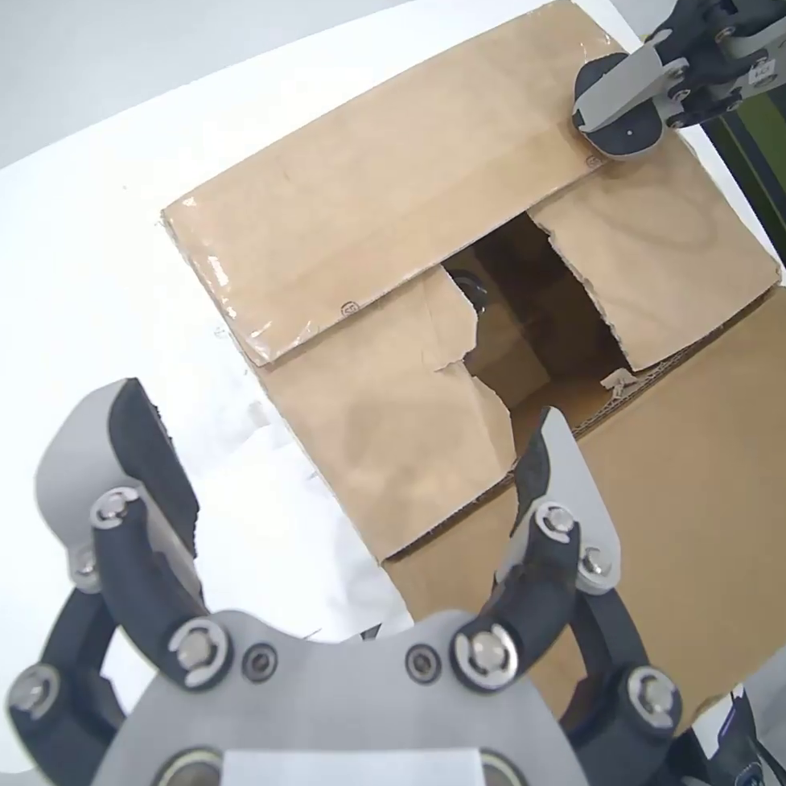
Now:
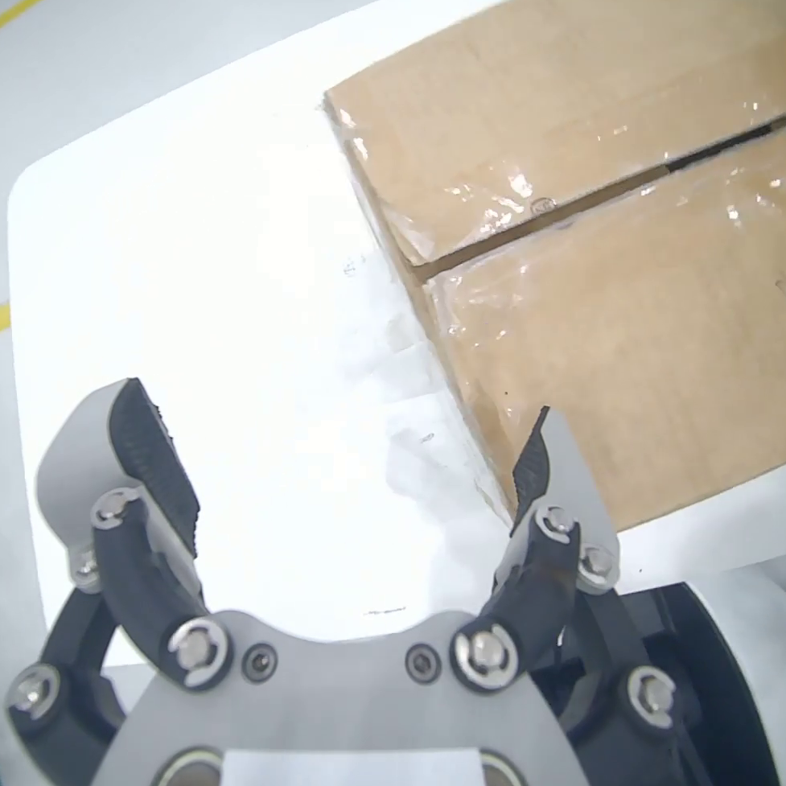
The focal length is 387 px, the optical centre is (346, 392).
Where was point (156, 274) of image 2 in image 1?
[19, 355]
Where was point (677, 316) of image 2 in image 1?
[454, 382]
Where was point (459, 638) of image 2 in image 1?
on the gripper
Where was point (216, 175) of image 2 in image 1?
[70, 248]
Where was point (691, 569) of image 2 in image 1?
hidden
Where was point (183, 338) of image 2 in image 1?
[60, 417]
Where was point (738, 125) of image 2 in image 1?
[487, 227]
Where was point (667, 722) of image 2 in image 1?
on the gripper
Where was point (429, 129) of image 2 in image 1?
[256, 246]
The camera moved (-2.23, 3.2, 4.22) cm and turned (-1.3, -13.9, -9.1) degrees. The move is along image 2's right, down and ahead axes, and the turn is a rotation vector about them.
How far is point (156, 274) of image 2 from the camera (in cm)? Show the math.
Match in image 1: (19, 355)
Lens distortion: too large to triangulate
Estimated depth ~ 39.7 cm
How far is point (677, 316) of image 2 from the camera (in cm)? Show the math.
Match in image 1: (454, 382)
Lens distortion: too large to triangulate
Estimated depth ~ 14.1 cm
